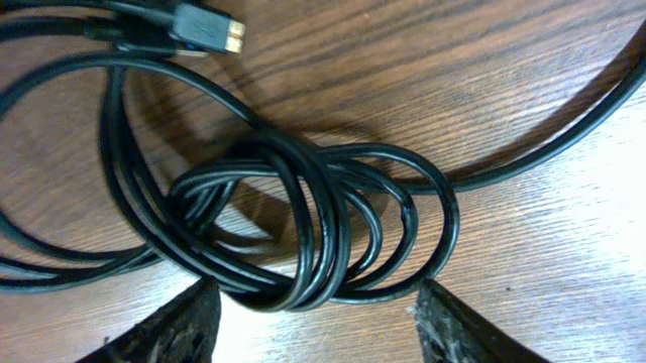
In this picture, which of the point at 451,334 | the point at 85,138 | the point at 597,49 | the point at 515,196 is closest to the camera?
the point at 451,334

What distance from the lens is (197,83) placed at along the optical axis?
13.1cm

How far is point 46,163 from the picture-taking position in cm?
17.5

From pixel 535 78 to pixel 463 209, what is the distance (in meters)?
0.058

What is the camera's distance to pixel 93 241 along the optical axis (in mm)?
188

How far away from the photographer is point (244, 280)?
0.479 ft

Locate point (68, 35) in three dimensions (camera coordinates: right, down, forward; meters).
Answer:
(-0.115, -0.066, 0.148)

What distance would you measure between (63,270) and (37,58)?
0.332ft

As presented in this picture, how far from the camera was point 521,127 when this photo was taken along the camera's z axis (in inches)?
5.06

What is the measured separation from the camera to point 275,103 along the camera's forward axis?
0.467ft

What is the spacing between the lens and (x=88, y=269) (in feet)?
0.497

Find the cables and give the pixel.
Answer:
[303,227]

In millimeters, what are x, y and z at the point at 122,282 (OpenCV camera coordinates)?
(-119, 62, 195)

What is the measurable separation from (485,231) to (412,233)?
37 millimetres

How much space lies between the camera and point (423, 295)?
8.9 centimetres

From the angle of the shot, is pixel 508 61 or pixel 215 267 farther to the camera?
pixel 215 267

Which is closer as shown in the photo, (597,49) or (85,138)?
(597,49)

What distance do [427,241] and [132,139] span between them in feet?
0.465
